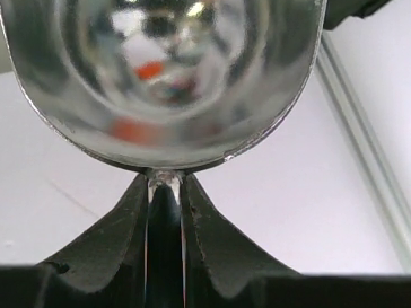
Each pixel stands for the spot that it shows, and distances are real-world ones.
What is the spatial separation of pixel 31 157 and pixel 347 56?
0.48m

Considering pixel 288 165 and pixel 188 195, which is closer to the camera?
pixel 188 195

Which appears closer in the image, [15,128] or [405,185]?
[15,128]

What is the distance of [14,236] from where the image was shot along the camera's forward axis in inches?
17.69

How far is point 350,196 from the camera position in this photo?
0.66 metres

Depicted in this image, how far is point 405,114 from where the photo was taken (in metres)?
0.63

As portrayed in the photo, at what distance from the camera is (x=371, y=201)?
67.6 centimetres

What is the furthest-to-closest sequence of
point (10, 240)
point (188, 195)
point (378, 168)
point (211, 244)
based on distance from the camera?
point (378, 168)
point (10, 240)
point (188, 195)
point (211, 244)

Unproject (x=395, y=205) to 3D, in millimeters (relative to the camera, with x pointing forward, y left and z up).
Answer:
(665, -276, -74)

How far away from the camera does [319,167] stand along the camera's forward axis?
0.64 metres

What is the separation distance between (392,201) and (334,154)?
0.349ft

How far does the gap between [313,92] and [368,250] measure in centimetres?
23.8

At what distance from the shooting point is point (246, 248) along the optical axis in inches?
3.37

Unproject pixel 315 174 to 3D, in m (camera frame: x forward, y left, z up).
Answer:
(0.640, -0.155, -0.028)

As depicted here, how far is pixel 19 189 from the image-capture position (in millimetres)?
460

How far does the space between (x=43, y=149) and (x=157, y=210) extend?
40.5cm

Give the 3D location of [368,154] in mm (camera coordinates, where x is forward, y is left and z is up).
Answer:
(671, -241, 1)

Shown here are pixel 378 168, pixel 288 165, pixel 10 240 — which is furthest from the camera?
pixel 378 168

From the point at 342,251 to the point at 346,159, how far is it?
134 mm

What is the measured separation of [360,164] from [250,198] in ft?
0.66

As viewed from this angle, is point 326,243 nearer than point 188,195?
No

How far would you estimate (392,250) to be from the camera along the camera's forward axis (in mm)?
673

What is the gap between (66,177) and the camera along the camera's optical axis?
483mm
